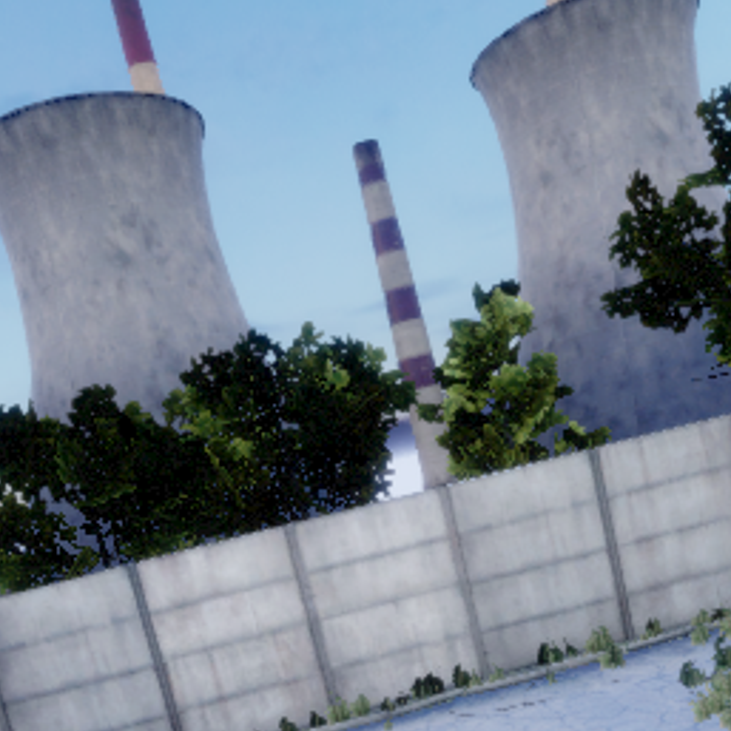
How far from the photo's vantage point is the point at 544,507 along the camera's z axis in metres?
16.8

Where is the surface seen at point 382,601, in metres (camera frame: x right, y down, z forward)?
(0.32, 4.44, 16.35)

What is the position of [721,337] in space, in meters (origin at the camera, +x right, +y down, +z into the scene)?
(8.84, -0.47, 23.26)

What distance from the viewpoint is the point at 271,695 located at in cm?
1590

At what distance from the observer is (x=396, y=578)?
16.4 m

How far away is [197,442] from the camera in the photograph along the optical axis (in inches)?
822

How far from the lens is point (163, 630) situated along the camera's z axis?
15.9 m

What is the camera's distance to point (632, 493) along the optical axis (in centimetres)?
1696

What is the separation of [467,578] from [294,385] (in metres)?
6.19

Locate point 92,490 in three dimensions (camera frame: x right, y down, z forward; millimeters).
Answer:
(-5466, 2632, 18230)

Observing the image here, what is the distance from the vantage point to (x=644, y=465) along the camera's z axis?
17.0 m

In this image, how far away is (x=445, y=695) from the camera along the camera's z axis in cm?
1544

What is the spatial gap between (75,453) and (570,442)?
11.3m

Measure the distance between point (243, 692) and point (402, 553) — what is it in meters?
3.91

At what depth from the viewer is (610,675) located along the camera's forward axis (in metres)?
14.4

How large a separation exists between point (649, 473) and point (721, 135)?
10.3 metres

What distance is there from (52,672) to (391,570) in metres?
6.40

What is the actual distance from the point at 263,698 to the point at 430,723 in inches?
133
